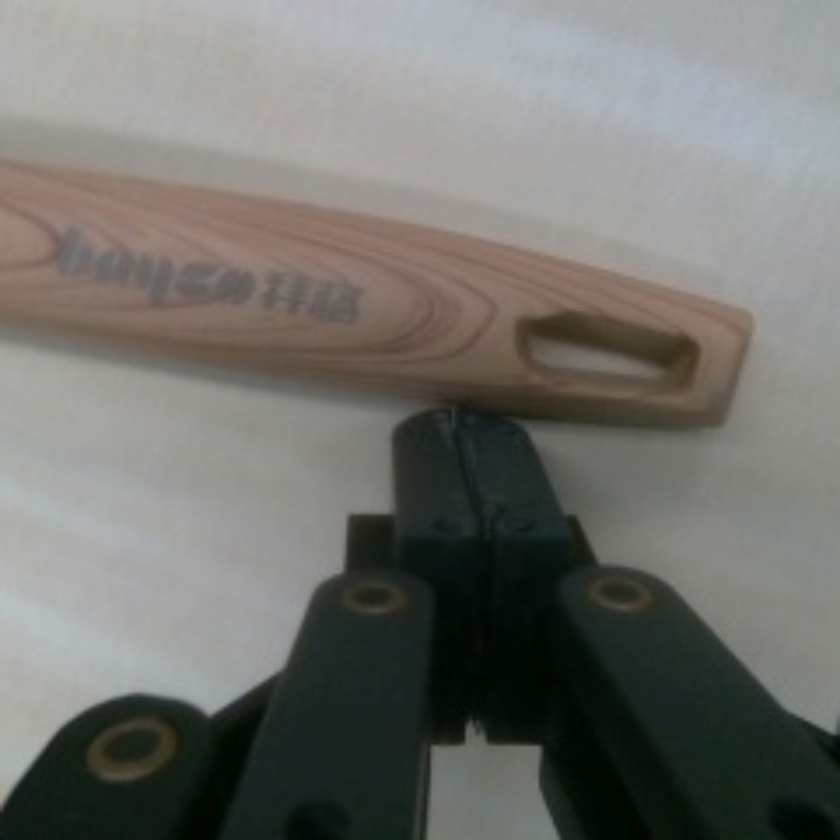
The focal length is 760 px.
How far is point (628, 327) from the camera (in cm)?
11.1
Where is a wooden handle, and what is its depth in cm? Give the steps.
Pixel: (295, 288)
Endpoints: (263, 370), (292, 204)
Apparent size = √((292 − 263)² + (370 − 204)²) = 169 px
True size ≈ 2.5 cm
Distance = focal length × true size ÷ apparent size = 760 × 2.5 ÷ 169 = 11.2 cm
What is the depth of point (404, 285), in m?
0.109
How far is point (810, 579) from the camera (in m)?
0.121
